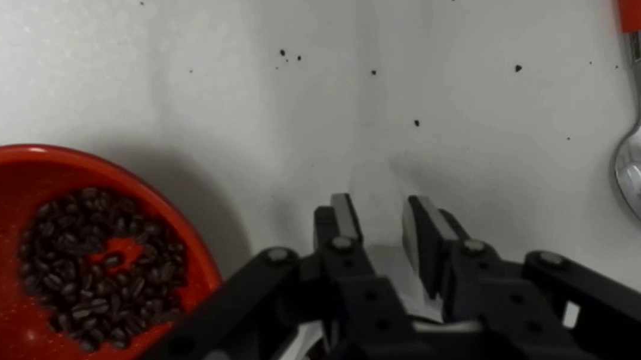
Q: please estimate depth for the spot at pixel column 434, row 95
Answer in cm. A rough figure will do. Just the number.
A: 22
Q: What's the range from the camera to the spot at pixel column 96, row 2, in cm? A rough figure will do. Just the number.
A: 22
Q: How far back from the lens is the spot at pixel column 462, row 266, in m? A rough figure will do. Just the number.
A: 0.12
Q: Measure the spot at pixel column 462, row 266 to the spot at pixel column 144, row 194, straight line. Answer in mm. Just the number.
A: 136
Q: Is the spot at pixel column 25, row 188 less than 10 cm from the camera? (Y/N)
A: N
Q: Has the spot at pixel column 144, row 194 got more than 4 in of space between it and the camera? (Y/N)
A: Y
